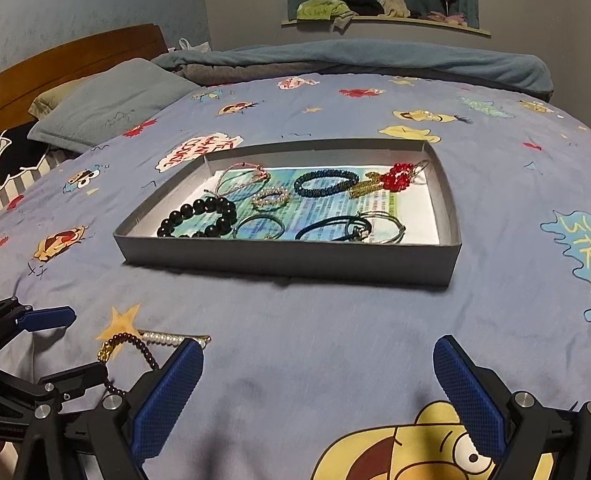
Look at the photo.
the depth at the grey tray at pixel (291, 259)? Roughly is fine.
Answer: 19cm
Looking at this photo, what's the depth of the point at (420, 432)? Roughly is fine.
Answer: 11cm
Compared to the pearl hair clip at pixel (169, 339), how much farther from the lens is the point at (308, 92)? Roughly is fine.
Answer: 58cm
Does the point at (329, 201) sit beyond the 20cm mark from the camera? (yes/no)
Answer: yes
